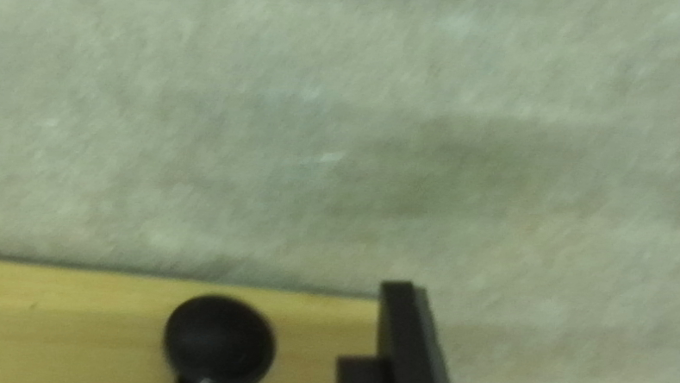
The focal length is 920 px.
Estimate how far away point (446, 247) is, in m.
0.29
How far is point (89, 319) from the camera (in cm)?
27.0
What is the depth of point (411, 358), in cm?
12.3
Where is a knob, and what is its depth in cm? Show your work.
Pixel: (216, 336)
Opposite edges: (171, 365), (271, 330)
Span in the image = √((271 - 171)² + (365 - 330)²) = 106 px
True span ≈ 3.0 cm
Depth = focal length · true span / span in the image = 920 · 3.0 / 106 = 26.0 cm
